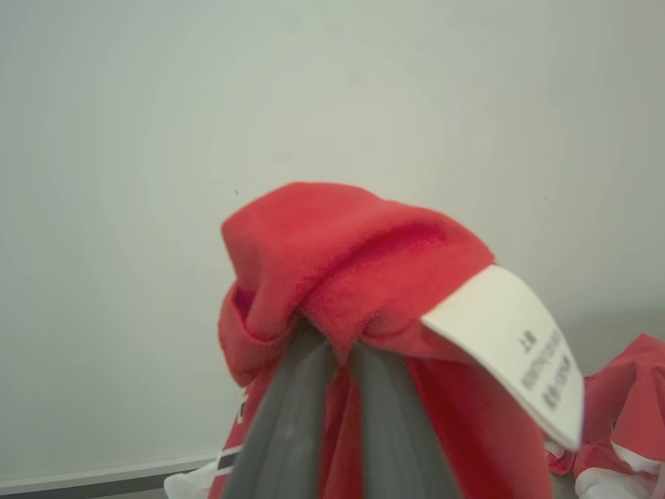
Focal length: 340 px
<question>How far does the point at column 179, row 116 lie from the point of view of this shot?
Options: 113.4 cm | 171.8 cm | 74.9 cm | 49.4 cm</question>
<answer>49.4 cm</answer>
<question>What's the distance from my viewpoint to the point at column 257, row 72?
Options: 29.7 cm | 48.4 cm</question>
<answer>48.4 cm</answer>
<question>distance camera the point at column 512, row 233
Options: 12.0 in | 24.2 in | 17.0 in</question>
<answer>24.2 in</answer>
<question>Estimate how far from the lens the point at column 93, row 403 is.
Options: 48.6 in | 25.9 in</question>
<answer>25.9 in</answer>
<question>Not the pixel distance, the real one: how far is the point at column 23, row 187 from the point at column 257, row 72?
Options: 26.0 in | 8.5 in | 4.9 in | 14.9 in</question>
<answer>14.9 in</answer>
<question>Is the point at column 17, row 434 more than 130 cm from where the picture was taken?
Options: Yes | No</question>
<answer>No</answer>
